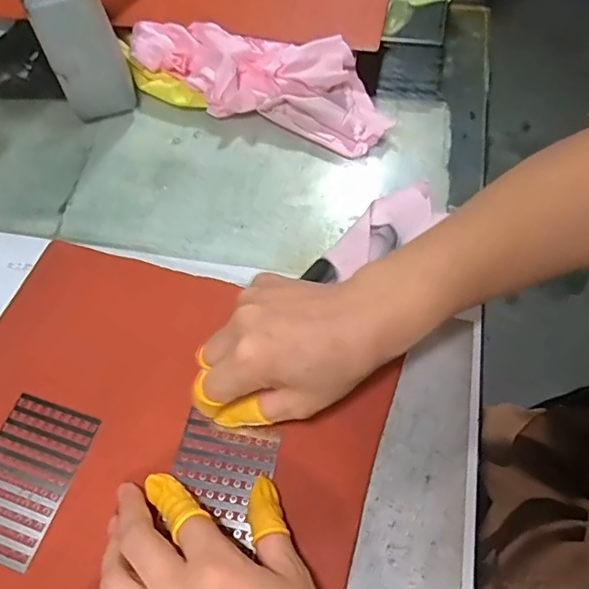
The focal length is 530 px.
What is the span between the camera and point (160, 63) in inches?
17.85

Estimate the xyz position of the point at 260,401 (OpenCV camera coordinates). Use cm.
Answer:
(-1.8, 5.7, 28.2)

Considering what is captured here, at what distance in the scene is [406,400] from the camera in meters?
0.318

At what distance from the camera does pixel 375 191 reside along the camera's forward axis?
0.406 m

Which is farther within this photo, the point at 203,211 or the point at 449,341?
the point at 203,211

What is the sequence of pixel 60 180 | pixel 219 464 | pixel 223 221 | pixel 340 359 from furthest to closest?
pixel 60 180, pixel 223 221, pixel 219 464, pixel 340 359

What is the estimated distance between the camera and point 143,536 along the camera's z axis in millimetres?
249

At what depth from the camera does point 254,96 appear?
0.434 metres

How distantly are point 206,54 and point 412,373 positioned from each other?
0.314 meters

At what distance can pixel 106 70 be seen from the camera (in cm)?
42.1

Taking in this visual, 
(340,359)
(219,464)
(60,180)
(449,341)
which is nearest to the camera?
(340,359)

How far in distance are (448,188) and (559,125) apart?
1.389m

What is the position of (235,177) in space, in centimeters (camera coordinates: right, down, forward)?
(-4.8, -9.4, 42.4)

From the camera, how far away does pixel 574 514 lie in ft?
1.048

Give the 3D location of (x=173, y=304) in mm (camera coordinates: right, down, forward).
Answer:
(-96, 8, 416)

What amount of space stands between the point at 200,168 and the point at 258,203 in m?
0.066

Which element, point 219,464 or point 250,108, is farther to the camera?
point 250,108

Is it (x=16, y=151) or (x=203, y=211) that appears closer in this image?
(x=203, y=211)

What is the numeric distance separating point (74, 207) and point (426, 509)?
33.4 cm

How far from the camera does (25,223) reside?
41.1 cm

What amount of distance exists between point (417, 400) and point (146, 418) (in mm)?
202

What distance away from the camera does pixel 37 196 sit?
434 millimetres

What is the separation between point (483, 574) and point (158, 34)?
488 mm
